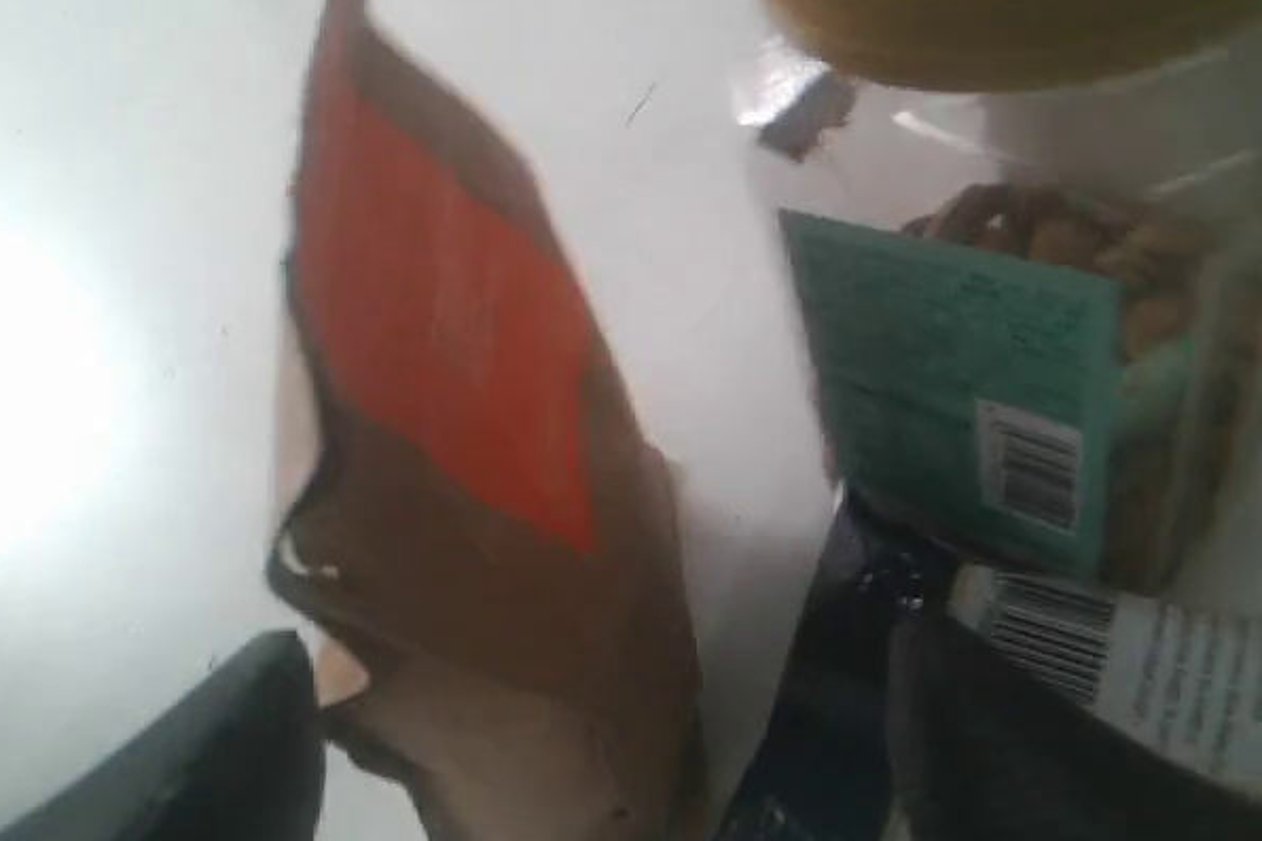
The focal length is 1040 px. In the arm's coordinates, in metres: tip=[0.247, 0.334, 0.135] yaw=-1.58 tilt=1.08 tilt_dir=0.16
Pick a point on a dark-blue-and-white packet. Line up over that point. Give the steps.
Dark-blue-and-white packet: at (818, 765)
Going straight down, the gripper lands: below the image
Gap right in the image: about 0.019 m
Gap up in the image: about 0.034 m
Image right, in the arm's axes = (cos(yaw), sin(yaw)) = (cos(-1.58), sin(-1.58)) = (-0.009, -1.000)
Image up, in the arm's axes = (-sin(yaw), cos(yaw)) = (1.000, -0.009)
Move = gap right * image right + gap up * image up = 0.019 * (-0.009, -1.000) + 0.034 * (1.000, -0.009) = (0.034, -0.019) m
Target = tip + move = (0.247, 0.334) + (0.034, -0.019) = (0.281, 0.315) m
Length of the move = sqrt(0.034^2 + (-0.019)^2) = 0.039 m
Lined up before moving (within 0.02 m)? 0.039 >= 0.02, so no
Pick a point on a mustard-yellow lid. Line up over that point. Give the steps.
Mustard-yellow lid: at (1008, 13)
Going straight down, the gripper lands: below the image
Gap right in the image: about 0.065 m
Gap up in the image: about 0.084 m
Image right, in the arm's axes = (cos(yaw), sin(yaw)) = (cos(-1.58), sin(-1.58)) = (-0.009, -1.000)
Image up, in the arm's axes = (-sin(yaw), cos(yaw)) = (1.000, -0.009)
Move = gap right * image right + gap up * image up = 0.065 * (-0.009, -1.000) + 0.084 * (1.000, -0.009) = (0.083, -0.066) m
Target = tip + move = (0.247, 0.334) + (0.083, -0.066) = (0.330, 0.268) m
Length of the move = sqrt(0.083^2 + (-0.066)^2) = 0.106 m
Lined up before moving (within 0.02 m)? 0.106 >= 0.02, so no
